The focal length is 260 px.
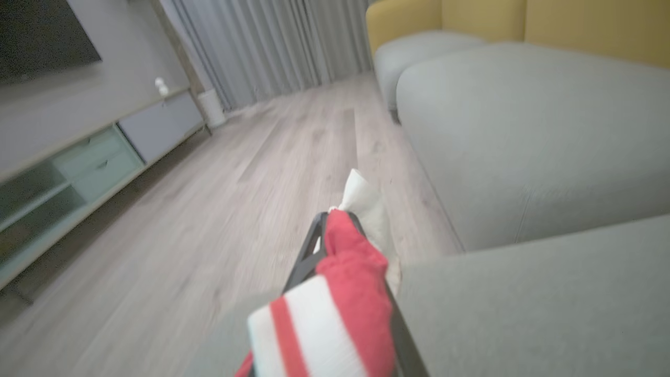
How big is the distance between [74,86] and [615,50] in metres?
2.838

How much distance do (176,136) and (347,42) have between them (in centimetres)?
218.5

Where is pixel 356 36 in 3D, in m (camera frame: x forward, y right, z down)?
(2.966, 0.242, -1.923)

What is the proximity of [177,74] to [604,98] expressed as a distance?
3.293 m

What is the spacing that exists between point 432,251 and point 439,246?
0.109 feet

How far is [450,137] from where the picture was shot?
2.045ft

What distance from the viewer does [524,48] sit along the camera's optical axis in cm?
90.9

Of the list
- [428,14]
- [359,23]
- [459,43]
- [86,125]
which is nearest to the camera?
[459,43]

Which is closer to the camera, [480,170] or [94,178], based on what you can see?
[480,170]

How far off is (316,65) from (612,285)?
11.308ft

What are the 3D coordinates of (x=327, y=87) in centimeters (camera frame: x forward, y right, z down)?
(299.5, -8.9, -132.7)

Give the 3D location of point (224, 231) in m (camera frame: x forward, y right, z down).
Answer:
(1.131, -0.493, 0.140)

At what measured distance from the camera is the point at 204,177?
172.5cm

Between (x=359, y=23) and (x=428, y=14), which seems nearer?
(x=428, y=14)

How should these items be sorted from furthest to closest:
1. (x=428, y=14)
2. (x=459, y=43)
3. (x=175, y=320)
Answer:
1. (x=428, y=14)
2. (x=459, y=43)
3. (x=175, y=320)

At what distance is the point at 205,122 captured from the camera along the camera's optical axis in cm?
252.7

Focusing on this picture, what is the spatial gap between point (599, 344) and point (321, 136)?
1696 mm

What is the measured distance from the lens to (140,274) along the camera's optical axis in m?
1.045

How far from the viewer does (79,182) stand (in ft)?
4.403

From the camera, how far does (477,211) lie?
0.479 meters

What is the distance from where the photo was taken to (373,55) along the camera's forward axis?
2370 millimetres

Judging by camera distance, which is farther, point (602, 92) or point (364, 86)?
point (364, 86)

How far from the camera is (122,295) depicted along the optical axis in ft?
3.160
